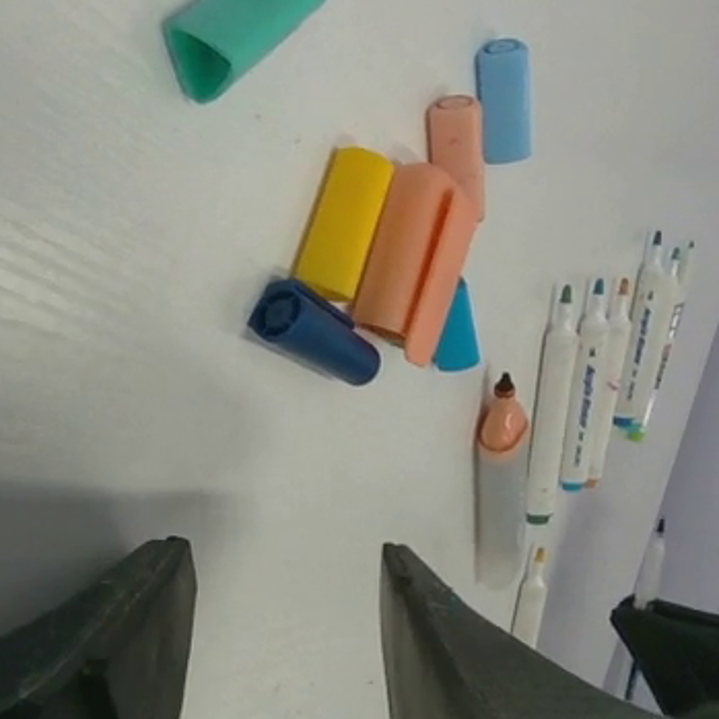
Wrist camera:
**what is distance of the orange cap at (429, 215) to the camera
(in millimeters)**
181 millimeters.

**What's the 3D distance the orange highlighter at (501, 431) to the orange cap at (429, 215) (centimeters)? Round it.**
11 centimeters.

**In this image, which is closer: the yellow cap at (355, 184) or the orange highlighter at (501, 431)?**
The yellow cap.

